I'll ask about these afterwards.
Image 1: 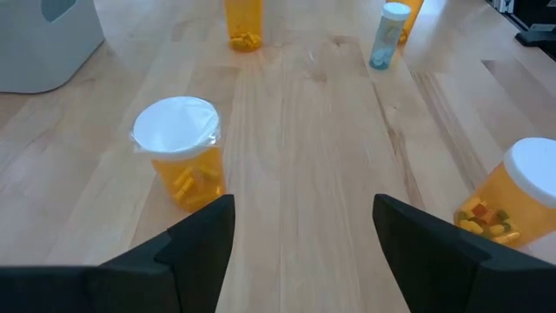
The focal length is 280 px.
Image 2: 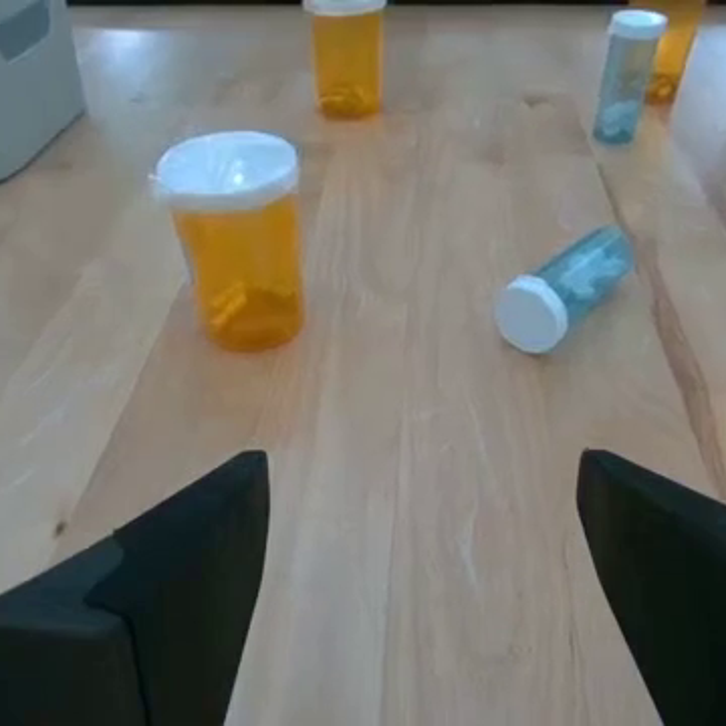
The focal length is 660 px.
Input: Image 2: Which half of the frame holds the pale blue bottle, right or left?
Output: right
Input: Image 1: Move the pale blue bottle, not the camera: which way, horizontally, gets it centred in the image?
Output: left
